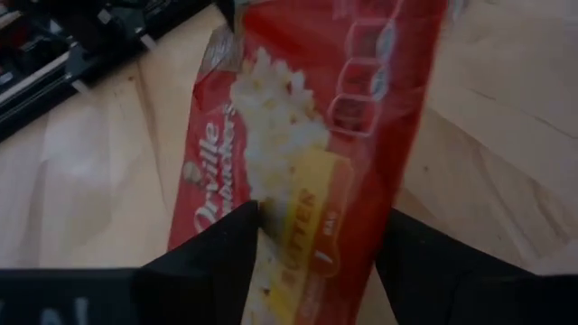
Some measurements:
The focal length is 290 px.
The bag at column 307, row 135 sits 1.3 in from the gripper's fingertips.
